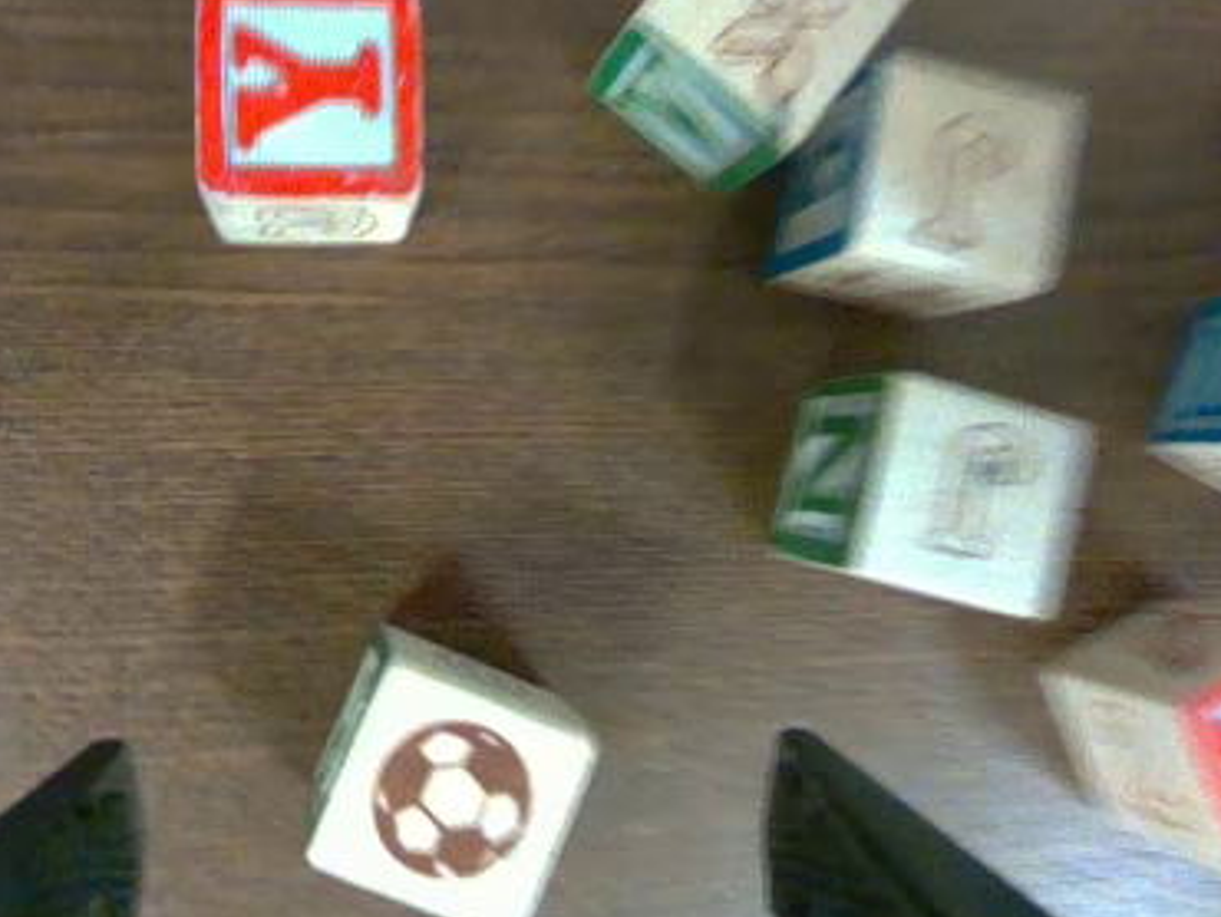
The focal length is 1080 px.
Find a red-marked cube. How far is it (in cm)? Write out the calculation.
Location: (308, 41)
Edge pixels: (199, 110), (420, 110)
Apparent size = 420 − 199 = 221 px
Actual size ≈ 3.0 cm
Distance = focal length × actual size ÷ apparent size = 1080 × 3.0 ÷ 221 = 14.7 cm
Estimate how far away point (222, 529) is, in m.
0.171
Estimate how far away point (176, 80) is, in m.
0.173
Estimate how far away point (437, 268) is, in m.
0.177
